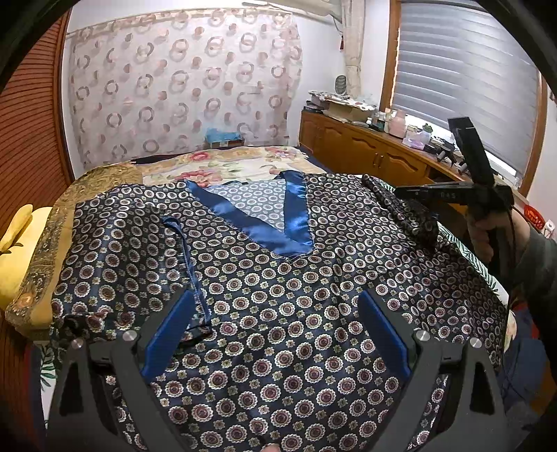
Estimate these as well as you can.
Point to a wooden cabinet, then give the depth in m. (366, 150), 1.48 m
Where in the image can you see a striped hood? not in the image
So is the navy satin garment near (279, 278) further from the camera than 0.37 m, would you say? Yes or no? no
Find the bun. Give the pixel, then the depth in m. not in this picture
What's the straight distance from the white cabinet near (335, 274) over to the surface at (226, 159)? not visible
